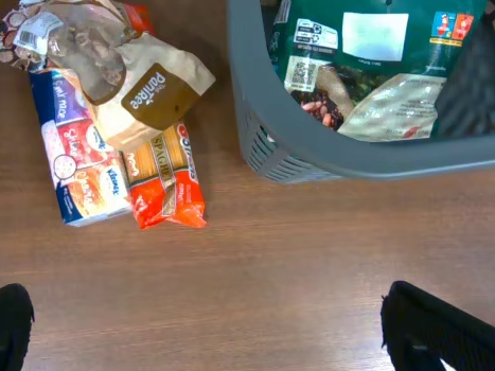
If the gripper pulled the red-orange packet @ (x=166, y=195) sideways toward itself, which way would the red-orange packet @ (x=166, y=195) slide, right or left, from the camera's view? right
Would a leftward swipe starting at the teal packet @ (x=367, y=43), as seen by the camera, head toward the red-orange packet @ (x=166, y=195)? yes
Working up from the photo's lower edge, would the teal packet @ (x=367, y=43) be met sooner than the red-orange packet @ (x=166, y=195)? no
